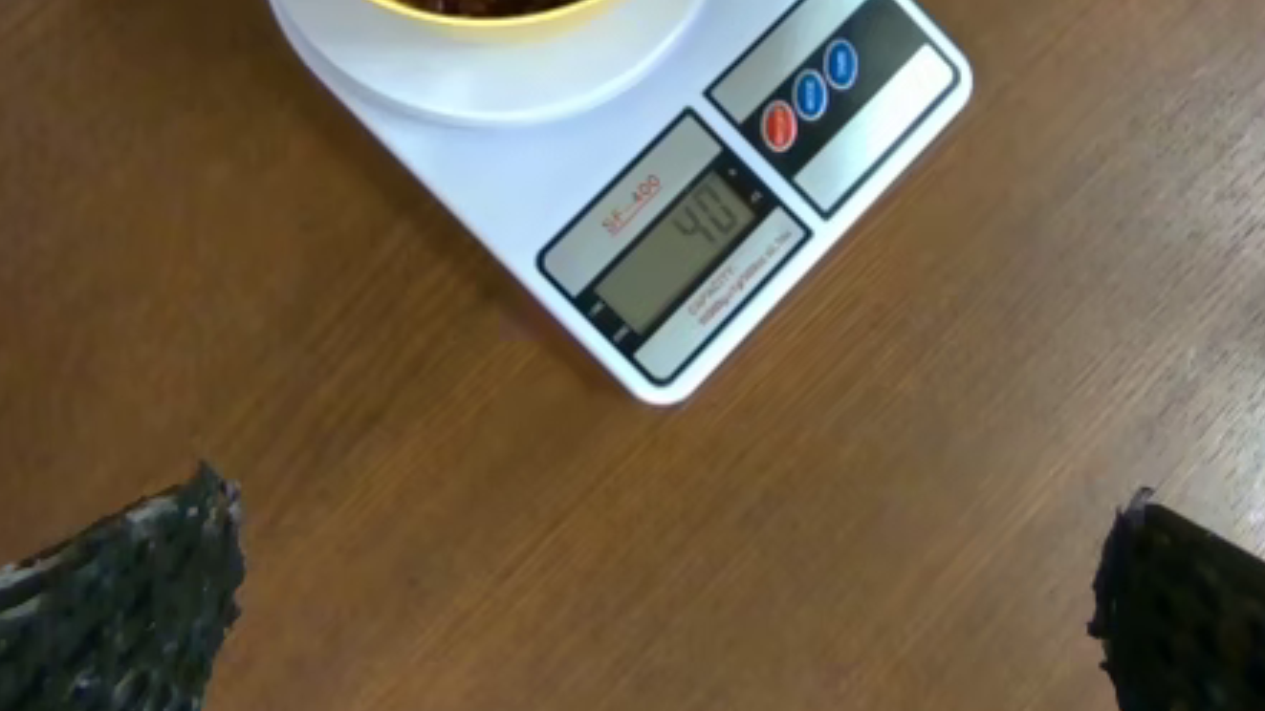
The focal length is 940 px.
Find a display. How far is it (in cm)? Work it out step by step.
Position in the image: (704, 225)
Opposite edges: (616, 312), (736, 192)
Size in the image = sqrt((736 - 616)**2 + (312 - 192)**2) = 170 px
Physical size ~ 5.2 cm
Depth = focal length * physical size / size in the image = 940 * 5.2 / 170 = 28.8 cm
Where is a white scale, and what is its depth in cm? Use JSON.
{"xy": [661, 153], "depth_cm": 28.7}
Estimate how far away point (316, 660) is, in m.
0.28
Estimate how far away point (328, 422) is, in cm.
28.8
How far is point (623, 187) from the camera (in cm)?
28.4
